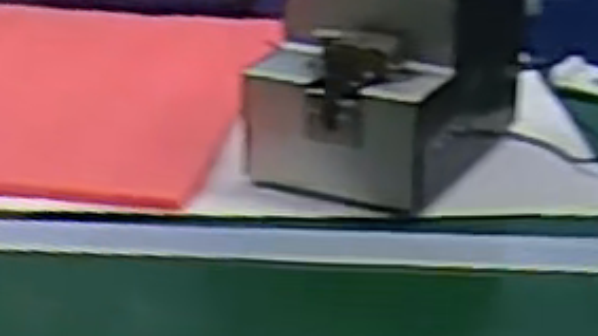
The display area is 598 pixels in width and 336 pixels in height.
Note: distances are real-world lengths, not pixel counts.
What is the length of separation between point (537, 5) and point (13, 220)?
1.868 ft

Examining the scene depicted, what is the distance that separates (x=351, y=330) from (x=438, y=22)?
1.602ft

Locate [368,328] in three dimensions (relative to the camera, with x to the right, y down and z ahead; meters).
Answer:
(0.065, 0.151, 1.245)

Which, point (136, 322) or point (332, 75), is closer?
point (332, 75)

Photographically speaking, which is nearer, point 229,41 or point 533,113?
point 533,113

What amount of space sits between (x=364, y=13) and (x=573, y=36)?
0.429 meters

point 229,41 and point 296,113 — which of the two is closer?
point 296,113

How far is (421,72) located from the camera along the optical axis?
827 millimetres

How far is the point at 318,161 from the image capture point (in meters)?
0.844

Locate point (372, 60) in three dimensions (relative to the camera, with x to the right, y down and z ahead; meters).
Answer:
(0.045, -0.066, 0.819)

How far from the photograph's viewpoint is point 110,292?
131.4cm

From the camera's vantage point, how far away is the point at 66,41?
1205 millimetres

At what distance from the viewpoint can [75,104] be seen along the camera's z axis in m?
1.169

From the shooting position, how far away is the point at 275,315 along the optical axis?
1.274m

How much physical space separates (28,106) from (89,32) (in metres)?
0.094

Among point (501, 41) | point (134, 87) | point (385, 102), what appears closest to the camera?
point (385, 102)

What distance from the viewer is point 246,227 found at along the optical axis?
841mm

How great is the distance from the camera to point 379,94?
81.3 cm

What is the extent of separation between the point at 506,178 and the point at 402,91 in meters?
0.115

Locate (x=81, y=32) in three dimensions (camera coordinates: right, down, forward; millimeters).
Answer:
(-196, -122, 1210)

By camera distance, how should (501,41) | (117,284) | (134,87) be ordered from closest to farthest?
(501,41) → (134,87) → (117,284)

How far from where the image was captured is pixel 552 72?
3.533ft

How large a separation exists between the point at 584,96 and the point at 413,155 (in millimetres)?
294
